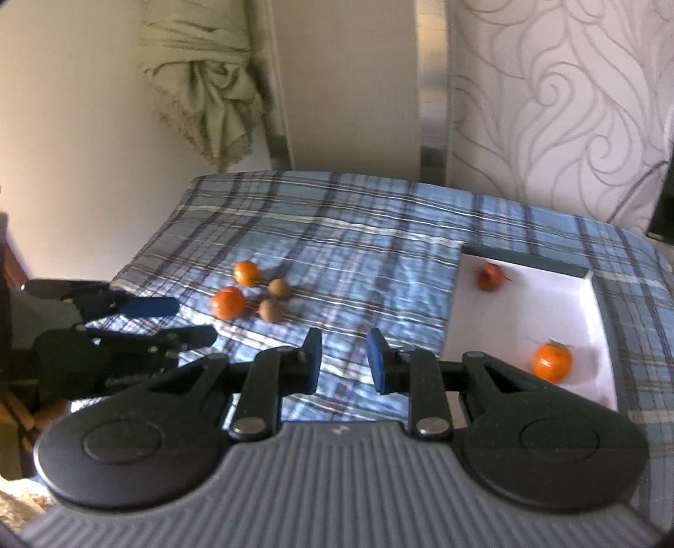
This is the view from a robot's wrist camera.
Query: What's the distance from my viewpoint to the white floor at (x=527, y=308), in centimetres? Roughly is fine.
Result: 30
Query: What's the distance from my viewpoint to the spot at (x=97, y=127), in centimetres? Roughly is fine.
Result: 42
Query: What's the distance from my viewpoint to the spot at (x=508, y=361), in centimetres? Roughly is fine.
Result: 25
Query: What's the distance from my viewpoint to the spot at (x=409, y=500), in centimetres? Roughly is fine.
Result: 4
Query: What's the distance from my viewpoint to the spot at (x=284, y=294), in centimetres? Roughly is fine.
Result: 35
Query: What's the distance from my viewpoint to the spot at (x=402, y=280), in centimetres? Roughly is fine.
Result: 36
